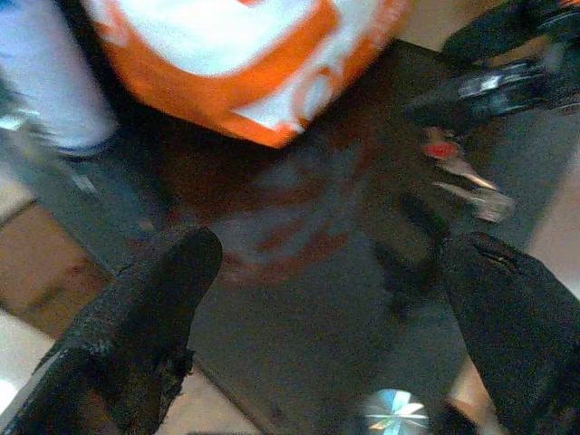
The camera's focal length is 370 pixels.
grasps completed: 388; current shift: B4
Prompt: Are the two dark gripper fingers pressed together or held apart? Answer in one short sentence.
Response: The gripper fingers are held apart.

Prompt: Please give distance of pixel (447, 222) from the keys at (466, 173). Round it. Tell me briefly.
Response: Somewhere around 5 cm.

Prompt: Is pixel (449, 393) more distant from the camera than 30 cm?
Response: No

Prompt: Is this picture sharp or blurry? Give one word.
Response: Blurry

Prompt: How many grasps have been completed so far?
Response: 388 grasps

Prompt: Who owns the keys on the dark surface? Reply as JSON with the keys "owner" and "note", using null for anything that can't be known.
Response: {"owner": null, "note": "The photo can't show who owns the keys."}

